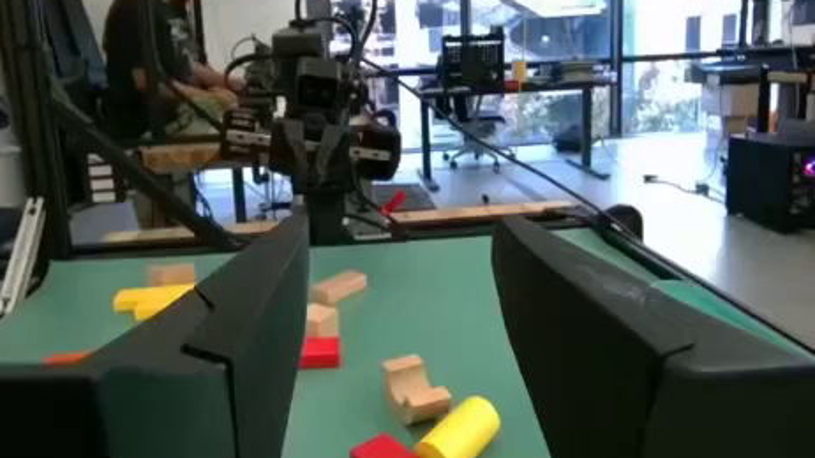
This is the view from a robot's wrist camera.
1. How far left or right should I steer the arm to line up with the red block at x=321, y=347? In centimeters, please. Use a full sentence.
In the left-right direction, the red block at x=321, y=347 is displaced from the claw by 4.5 cm to the left.
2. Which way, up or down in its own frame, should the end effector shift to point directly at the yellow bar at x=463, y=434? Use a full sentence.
In the gripper's frame, the vertical direction toward the yellow bar at x=463, y=434 is down.
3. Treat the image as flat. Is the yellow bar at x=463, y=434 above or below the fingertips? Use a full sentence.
In the image, the yellow bar at x=463, y=434 is below the fingertips.
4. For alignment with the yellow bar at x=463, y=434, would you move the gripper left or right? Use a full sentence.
To bring the tool in line with the yellow bar at x=463, y=434, nudge it right.
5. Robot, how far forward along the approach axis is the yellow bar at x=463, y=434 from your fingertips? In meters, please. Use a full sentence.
The forward offset of the yellow bar at x=463, y=434 from the gripper's fingertips along the approach axis is 0.182 m.
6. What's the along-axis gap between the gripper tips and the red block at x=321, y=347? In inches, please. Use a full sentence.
The gripper's remaining advance to be level with the red block at x=321, y=347 is 12.4 in.
